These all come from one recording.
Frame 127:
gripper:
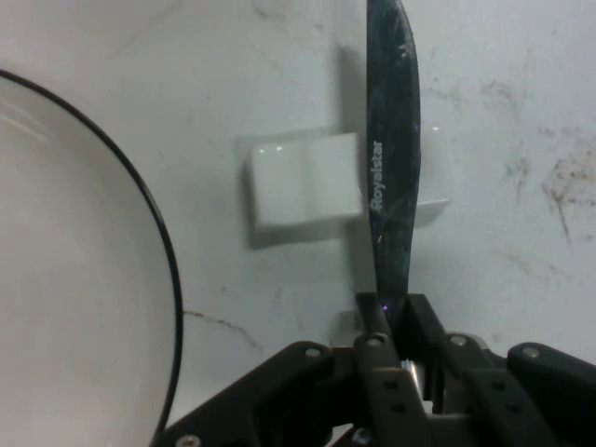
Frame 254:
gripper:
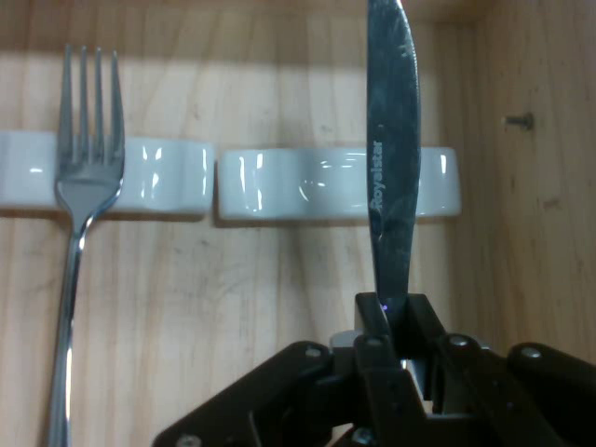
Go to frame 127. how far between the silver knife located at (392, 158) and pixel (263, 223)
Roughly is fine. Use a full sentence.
Between the silver knife located at (392, 158) and pixel (263, 223), the distance is 5 centimetres.
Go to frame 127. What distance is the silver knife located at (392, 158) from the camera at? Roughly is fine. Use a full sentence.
Relative to the camera, the silver knife located at (392, 158) sits at a depth of 18 centimetres.
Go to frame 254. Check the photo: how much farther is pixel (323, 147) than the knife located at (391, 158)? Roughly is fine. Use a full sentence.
Relative to the camera, pixel (323, 147) is deeper than the knife located at (391, 158) by 10 centimetres.
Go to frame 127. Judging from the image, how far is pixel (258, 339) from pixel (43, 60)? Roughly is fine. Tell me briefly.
The 3D distance between pixel (258, 339) and pixel (43, 60) comes to 13 centimetres.
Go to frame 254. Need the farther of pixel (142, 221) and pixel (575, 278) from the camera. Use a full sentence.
As for pixel (142, 221) and pixel (575, 278), the farther away is pixel (142, 221).
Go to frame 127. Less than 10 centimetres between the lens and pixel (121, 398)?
no
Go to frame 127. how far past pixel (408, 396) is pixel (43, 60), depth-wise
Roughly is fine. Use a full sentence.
Taking pixel (408, 396) as the reference, pixel (43, 60) is farther away by 11 centimetres.
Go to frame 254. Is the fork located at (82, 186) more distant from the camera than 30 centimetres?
no
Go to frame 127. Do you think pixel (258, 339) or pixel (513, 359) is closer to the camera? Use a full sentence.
Of pixel (513, 359) and pixel (258, 339), the one nearer the lens is pixel (513, 359).
